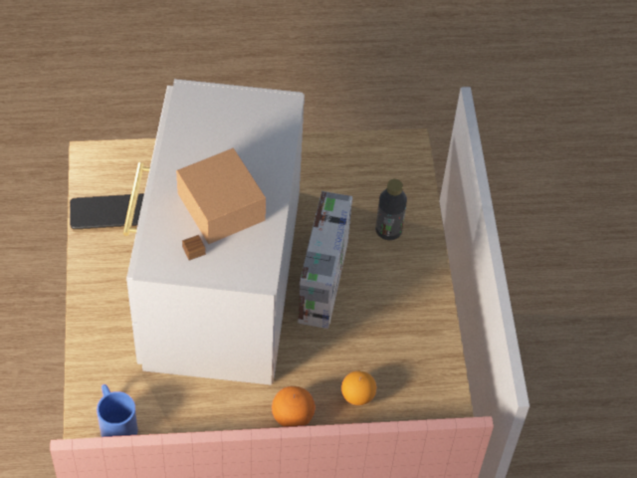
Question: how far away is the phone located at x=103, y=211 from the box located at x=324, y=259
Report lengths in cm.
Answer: 50

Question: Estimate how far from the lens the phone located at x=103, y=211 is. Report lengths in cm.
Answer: 286

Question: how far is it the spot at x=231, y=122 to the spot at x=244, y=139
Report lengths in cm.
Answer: 5

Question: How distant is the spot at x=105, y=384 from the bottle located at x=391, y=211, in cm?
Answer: 64

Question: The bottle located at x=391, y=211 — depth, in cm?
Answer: 278

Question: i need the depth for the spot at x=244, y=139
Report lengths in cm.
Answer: 259

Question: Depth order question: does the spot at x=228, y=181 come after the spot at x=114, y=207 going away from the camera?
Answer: No.

